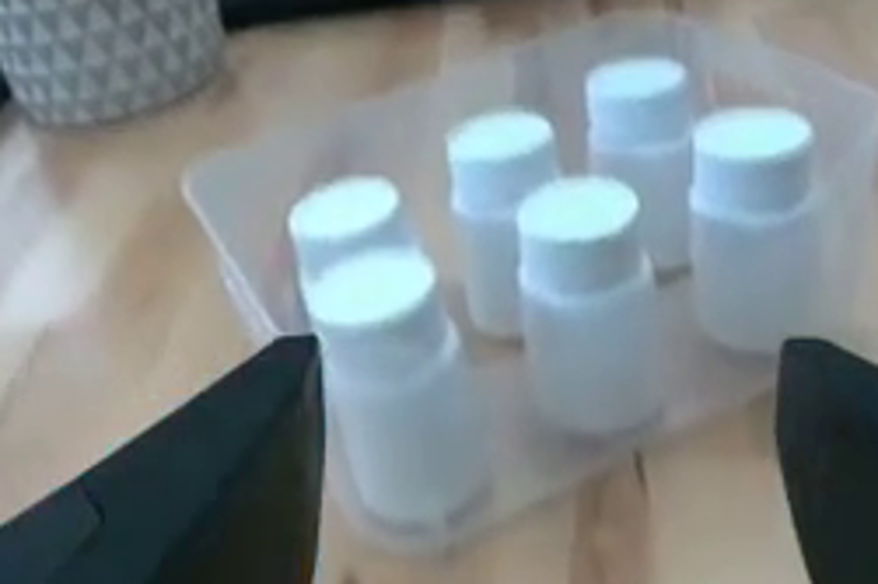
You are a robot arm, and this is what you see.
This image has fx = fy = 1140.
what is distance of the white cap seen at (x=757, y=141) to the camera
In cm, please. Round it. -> 36 cm.
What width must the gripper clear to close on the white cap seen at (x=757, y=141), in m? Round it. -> Looks like 0.04 m.
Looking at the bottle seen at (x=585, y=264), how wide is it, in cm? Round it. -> 4 cm wide.
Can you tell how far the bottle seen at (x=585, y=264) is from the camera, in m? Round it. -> The depth is 0.33 m.
